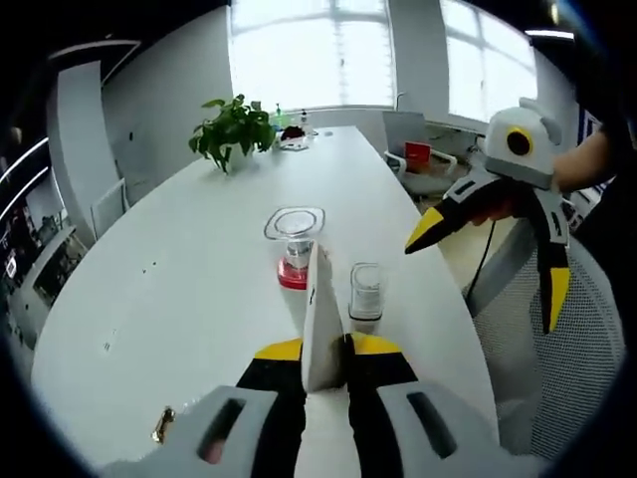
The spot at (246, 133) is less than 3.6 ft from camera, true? Yes
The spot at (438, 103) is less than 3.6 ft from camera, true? No
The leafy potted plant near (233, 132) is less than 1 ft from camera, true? No
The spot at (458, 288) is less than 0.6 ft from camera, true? No
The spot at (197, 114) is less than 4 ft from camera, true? No
